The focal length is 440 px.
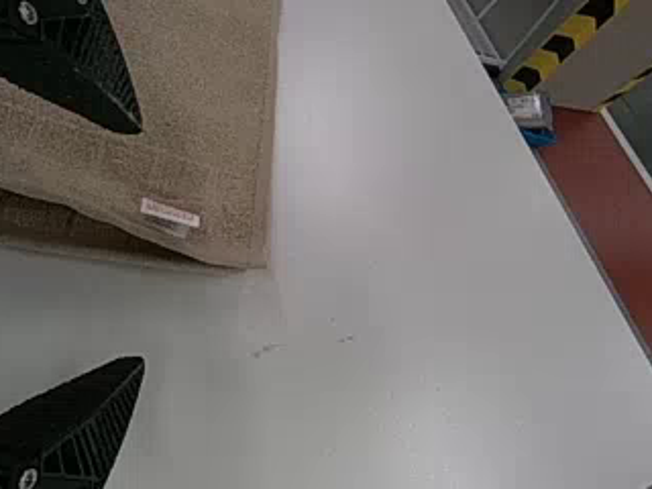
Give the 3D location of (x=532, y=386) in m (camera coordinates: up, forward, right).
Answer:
(-0.096, 0.302, 0.141)

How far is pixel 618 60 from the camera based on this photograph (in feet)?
7.270

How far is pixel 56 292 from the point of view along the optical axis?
0.201 m

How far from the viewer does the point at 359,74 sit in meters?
0.380

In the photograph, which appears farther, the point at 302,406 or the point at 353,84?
the point at 353,84

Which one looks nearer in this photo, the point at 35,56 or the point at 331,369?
the point at 35,56

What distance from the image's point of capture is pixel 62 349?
191mm

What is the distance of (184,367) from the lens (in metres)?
0.211

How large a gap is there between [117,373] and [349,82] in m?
0.293

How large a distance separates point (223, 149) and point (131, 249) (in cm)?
8.8

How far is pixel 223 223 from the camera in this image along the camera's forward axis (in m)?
0.252

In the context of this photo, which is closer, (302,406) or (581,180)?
(302,406)

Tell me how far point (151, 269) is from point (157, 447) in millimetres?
84

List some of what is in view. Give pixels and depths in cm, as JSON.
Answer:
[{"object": "small white tag", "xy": [170, 212], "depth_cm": 23.4}, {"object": "towel", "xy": [194, 113], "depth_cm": 27.6}]

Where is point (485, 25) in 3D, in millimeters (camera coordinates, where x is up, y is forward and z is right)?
(1141, 2297, 831)

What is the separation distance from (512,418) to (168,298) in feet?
0.733

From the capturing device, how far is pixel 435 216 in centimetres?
33.8

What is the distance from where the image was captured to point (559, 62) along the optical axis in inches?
82.50
